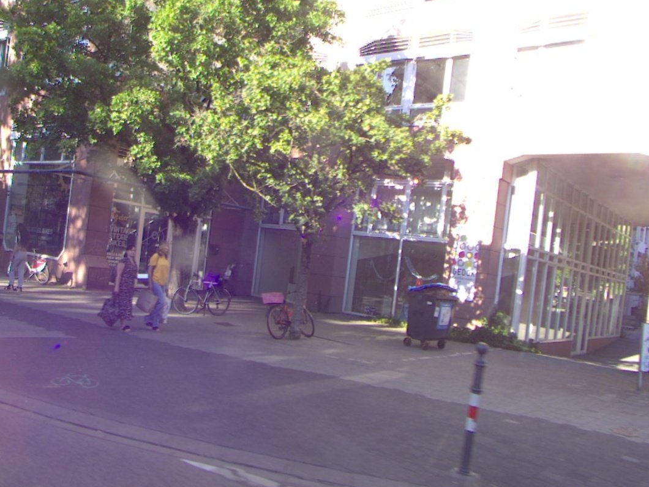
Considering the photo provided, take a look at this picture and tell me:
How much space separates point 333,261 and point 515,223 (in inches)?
218

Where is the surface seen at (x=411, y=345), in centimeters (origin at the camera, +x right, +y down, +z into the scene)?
(203, 232, 1459)

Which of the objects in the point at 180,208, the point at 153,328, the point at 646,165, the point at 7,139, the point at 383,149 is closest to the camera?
the point at 153,328

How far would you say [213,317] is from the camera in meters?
15.5

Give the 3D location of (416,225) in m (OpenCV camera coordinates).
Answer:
(2.89, -0.53, 19.92)

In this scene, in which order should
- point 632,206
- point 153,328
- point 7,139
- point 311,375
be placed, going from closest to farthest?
point 311,375 < point 153,328 < point 7,139 < point 632,206

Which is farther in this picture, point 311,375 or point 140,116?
point 140,116

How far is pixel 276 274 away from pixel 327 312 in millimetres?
4659

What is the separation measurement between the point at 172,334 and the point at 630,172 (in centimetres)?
1331

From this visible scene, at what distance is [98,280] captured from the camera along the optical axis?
16748 mm

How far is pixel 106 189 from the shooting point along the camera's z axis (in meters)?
17.1

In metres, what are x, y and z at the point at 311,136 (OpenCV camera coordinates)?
(-0.25, -1.79, 10.68)

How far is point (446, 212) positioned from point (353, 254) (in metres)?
3.41

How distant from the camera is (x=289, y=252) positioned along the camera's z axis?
80.2ft

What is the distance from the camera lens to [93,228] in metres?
16.8

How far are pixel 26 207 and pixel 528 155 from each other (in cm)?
1855

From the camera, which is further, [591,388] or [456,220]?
[456,220]

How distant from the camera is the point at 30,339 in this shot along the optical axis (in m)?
8.48

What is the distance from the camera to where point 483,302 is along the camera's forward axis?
16.9m

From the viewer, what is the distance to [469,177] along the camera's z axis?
1747 cm

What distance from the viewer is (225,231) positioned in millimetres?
21560

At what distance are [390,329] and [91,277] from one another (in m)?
8.66

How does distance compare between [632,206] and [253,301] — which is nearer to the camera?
[253,301]
